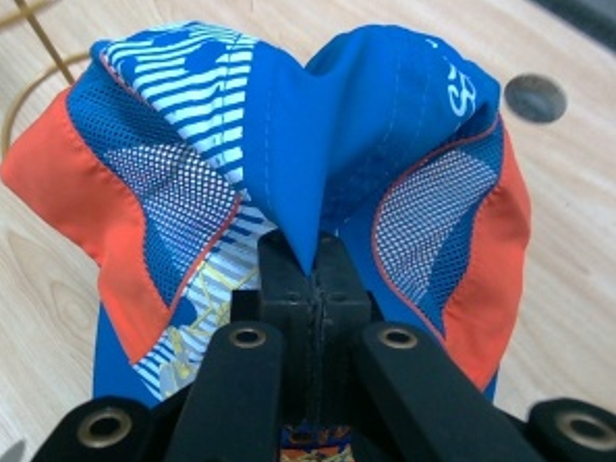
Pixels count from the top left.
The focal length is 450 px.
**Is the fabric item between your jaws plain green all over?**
No, it is mostly blue with orange parts and white stripes.

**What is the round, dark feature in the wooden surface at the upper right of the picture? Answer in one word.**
Hole

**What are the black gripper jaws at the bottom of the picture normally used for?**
Grasping and holding objects

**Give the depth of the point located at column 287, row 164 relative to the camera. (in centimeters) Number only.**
9.7

